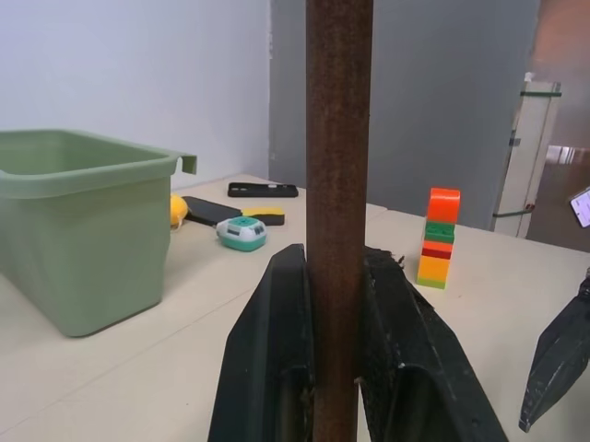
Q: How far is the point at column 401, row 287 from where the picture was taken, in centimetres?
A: Looking through the camera, the point at column 401, row 287 is about 7.1 centimetres away.
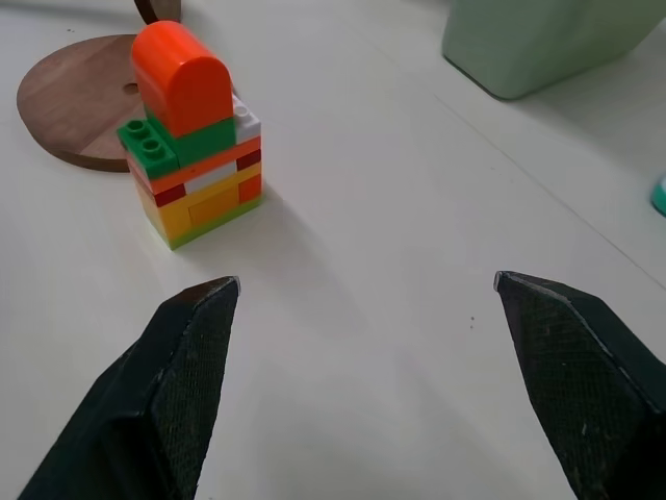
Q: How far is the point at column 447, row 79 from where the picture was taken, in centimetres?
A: Looking through the camera, the point at column 447, row 79 is about 36.7 centimetres away.
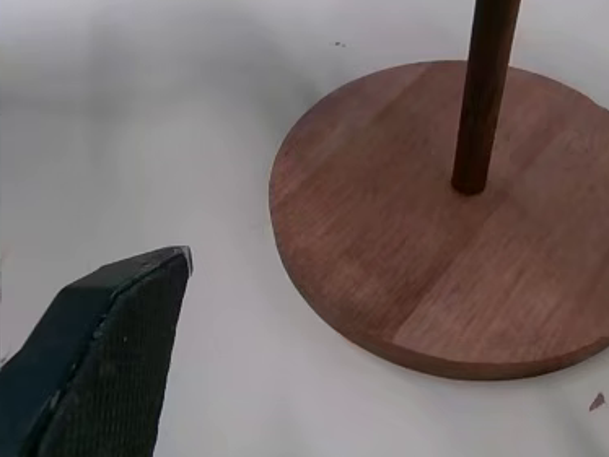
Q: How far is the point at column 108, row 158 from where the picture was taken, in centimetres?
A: Looking through the camera, the point at column 108, row 158 is about 25.5 centimetres away.
